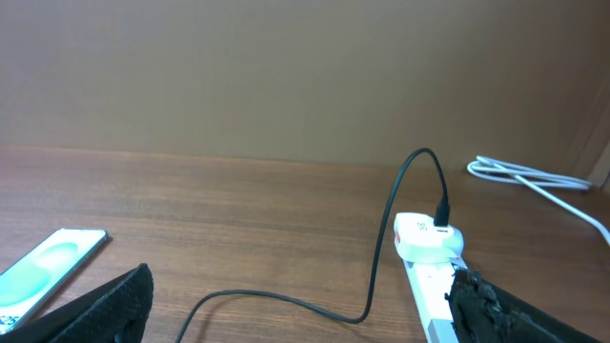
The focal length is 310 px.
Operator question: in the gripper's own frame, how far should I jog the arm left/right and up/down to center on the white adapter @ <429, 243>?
13.6 centimetres right, 13.8 centimetres down
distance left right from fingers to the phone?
28.3 centimetres left
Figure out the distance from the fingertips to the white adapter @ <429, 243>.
around 27.7 centimetres
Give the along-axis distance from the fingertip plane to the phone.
around 17.9 centimetres
